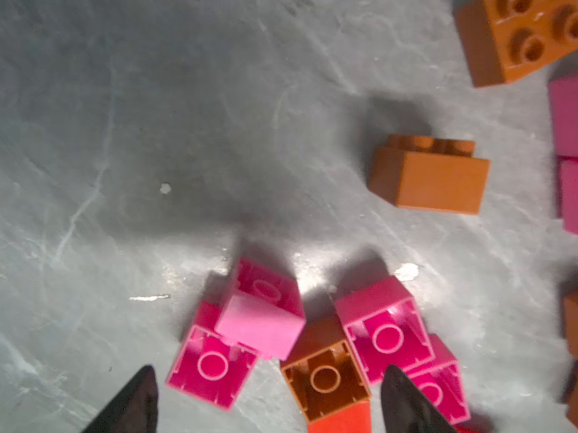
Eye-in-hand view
What's the depth of the pink brick located at (212,367) in this frame?
14.1 cm
Sideways adjustment for the pink brick located at (212,367)?
left by 2.9 cm
What's the along-axis gap between the gripper tips and the brown brick located at (324,378)?
3.4 cm
Find the left/right offset of the brown brick located at (324,378) relative to the tips of the gripper.
right by 2.2 cm
